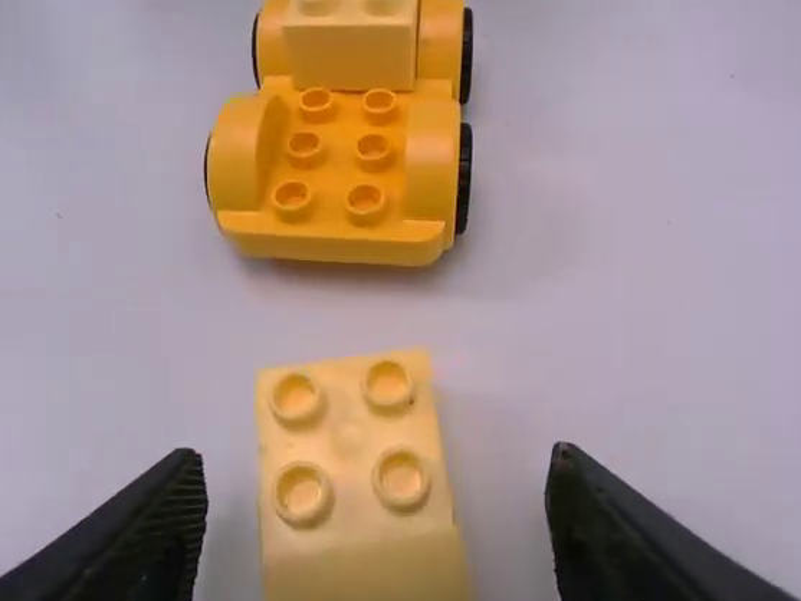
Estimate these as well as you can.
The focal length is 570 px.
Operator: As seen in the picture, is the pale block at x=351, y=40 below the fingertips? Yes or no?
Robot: No.
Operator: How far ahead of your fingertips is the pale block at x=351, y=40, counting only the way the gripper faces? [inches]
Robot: 3.0 inches.
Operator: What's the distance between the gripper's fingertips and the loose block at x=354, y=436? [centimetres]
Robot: 0.8 centimetres.
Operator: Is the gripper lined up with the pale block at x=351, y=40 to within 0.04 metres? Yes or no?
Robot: No.
